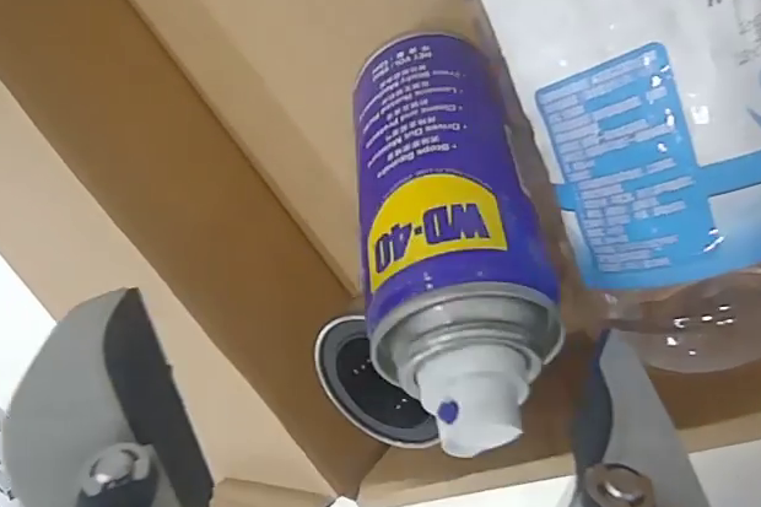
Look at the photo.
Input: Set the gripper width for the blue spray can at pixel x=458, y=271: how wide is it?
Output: 4.2 centimetres.
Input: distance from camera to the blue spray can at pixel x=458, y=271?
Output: 12.6 centimetres.
